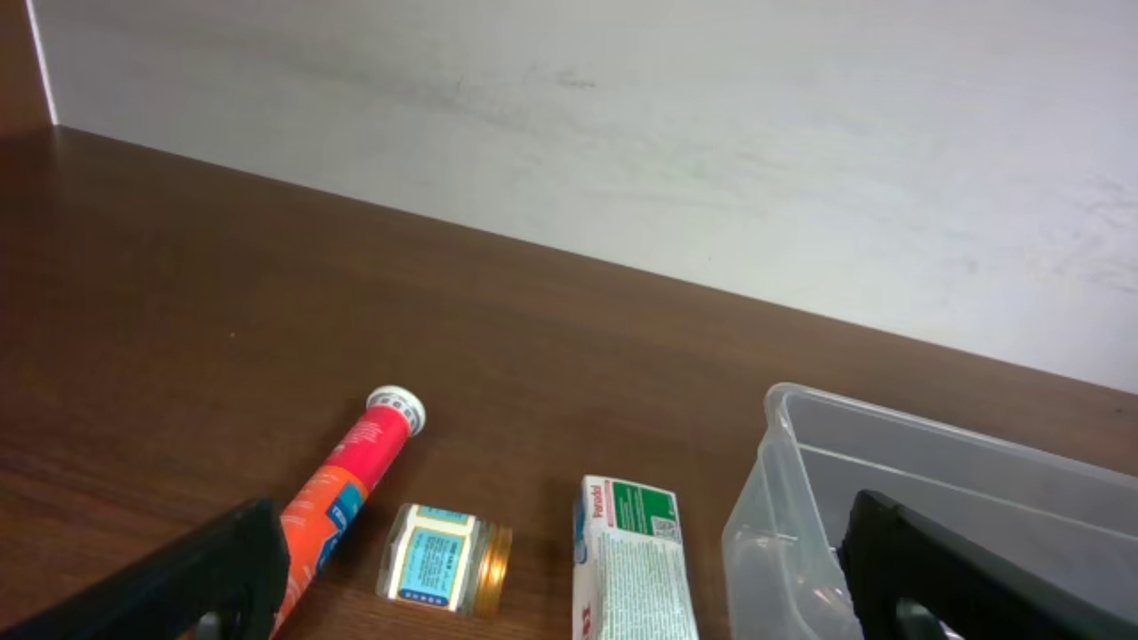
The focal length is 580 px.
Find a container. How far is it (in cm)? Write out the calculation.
Position in the image: (445, 562)
Edges: (384, 548), (506, 572)
Size in pixels = √((506 − 384)² + (572 − 548)²) = 124 px
True size ≈ 5.2 cm
Distance = focal length × true size / size in pixels = 580 × 5.2 / 124 = 24.3 cm
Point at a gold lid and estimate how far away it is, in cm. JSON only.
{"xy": [500, 539], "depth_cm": 25.2}
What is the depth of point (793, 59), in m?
0.520
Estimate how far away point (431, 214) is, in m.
0.618
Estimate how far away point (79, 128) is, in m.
0.601
